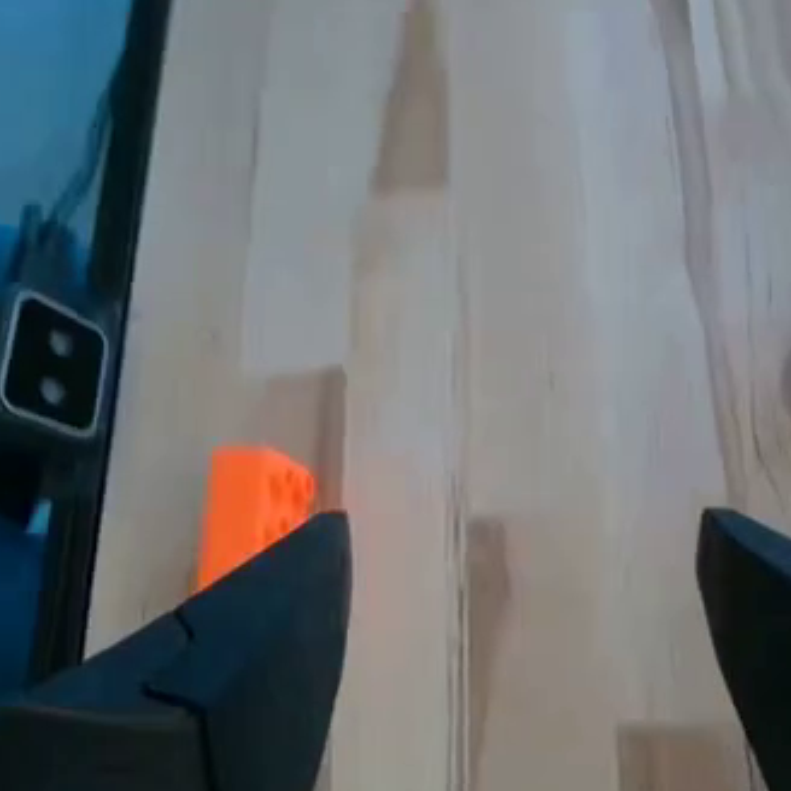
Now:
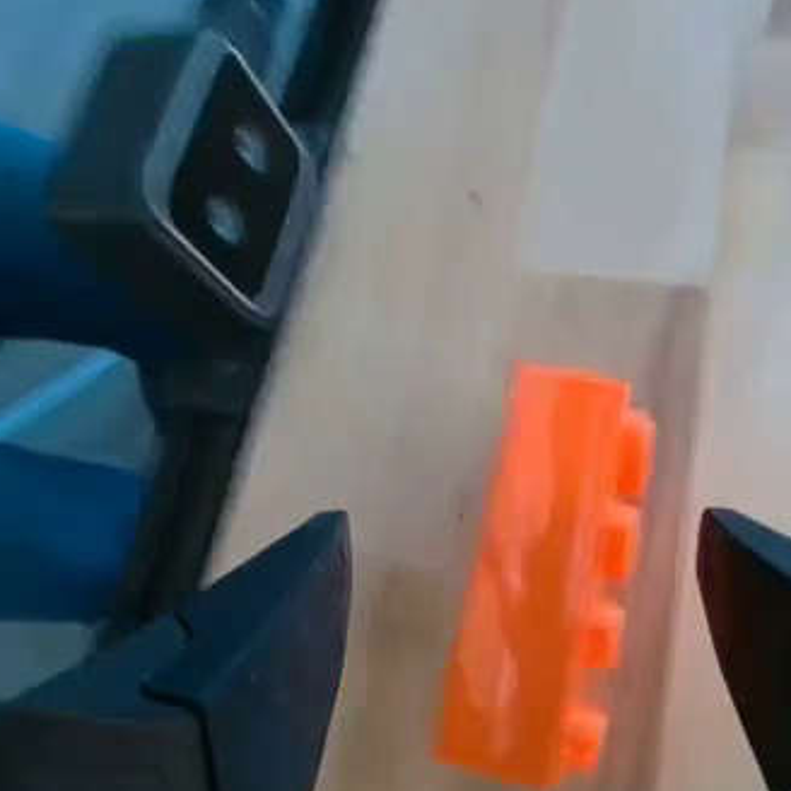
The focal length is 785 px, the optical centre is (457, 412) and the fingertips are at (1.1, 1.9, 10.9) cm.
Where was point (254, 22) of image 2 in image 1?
[50, 262]
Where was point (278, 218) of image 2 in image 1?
[94, 377]
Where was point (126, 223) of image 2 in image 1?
out of view
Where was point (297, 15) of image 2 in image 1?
[83, 231]
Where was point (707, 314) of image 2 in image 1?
[346, 388]
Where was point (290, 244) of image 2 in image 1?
[107, 389]
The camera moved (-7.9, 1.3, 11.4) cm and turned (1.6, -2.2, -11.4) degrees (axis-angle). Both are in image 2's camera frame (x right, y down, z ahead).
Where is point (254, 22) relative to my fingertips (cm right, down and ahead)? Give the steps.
In image 1: (50, 262)
Lens distortion: small
Without the rotation = (50, 262) rotated by (-1.6, 2.2, 11.4) degrees = (124, 214)
Parallax in y = 214 - 22 = 192 px
Pixels from centre = 214 - 412 = -198 px
Depth = (focal length * move down - pixels from centre * move ahead) / parallax = (785 * 1.3 - (-198) * 11.4) / 192 = (1020.5 - (-2257.2)) / 192 = 3277.7 / 192 = 17.1 cm
Right of the camera = (x - centre x) * depth / focal length = (254 - 457) * 17.1 / 785 = -4.4 cm
Down from the camera = (y - centre y) * depth / focal length = (22 - 412) * 17.1 / 785 = -8.5 cm
Offset = (right, down, depth) - fingertips = (-4.4, -8.5, 17.1) - (1.1, 1.9, 10.9) = (-5.5, -10.4, 6.2) cm
Between the fingers? no
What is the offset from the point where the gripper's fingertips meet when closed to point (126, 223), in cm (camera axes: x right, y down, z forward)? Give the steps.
In image 1: out of view, so can't triangulate
Estimated depth ~ 13.8 cm
Right of the camera = (x - centre x) * depth / focal length = (126 - 457) * 13.8 / 785 = -5.8 cm
Down from the camera = (y - centre y) * depth / focal length = (223 - 412) * 13.8 / 785 = -3.3 cm
Offset = (right, down, depth) - fingertips = (-5.8, -3.3, 13.8) - (1.1, 1.9, 10.9) = (-6.9, -5.2, 2.9) cm
Between the fingers? no
